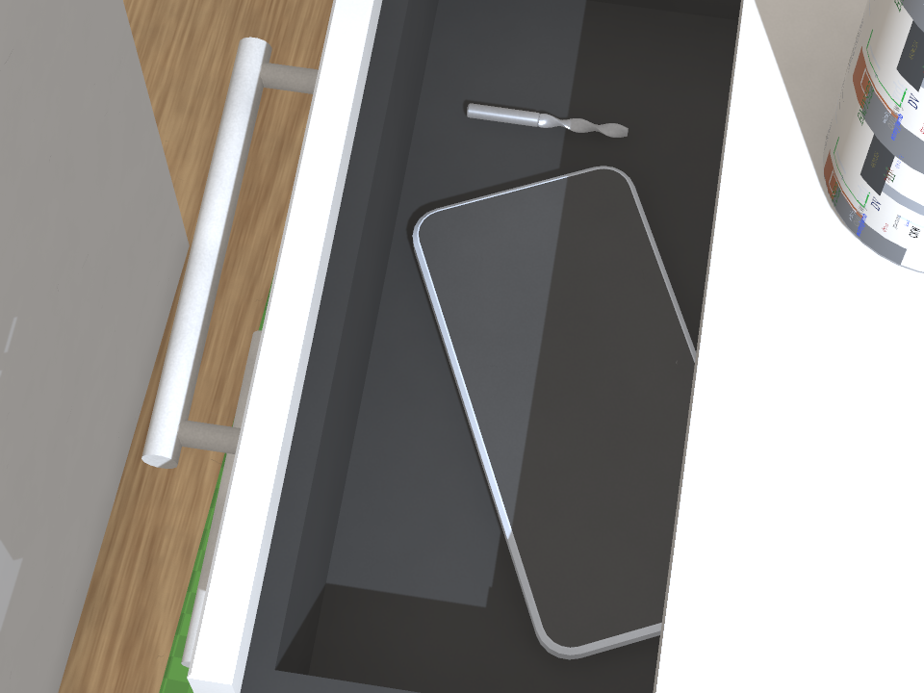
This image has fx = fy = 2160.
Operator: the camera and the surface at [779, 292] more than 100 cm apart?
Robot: no
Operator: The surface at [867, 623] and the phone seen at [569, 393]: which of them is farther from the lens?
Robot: phone seen at [569, 393]
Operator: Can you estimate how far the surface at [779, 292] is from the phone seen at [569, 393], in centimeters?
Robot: 12
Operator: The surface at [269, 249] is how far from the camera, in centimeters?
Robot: 225
